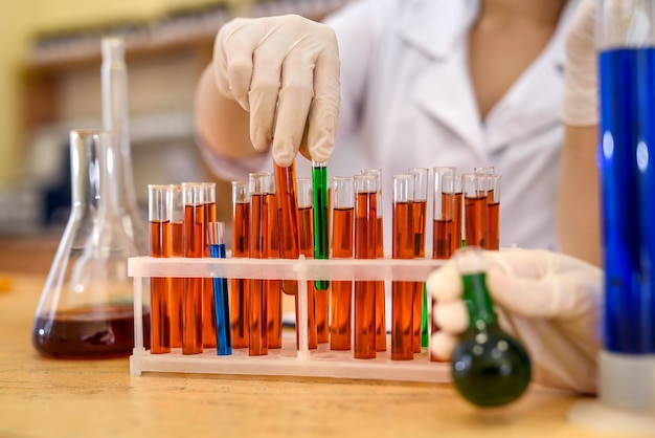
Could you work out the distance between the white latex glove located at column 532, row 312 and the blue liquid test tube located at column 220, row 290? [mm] about 263 mm
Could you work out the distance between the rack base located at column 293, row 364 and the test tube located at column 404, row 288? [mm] about 105 mm
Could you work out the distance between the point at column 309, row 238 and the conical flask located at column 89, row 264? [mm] about 228 mm
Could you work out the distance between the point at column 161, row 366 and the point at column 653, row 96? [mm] about 432 mm
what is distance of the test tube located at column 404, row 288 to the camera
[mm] about 865 mm
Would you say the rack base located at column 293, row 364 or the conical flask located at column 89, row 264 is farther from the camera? the conical flask
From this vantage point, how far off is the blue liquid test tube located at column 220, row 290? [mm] about 901 mm
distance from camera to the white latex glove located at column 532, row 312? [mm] about 769 mm
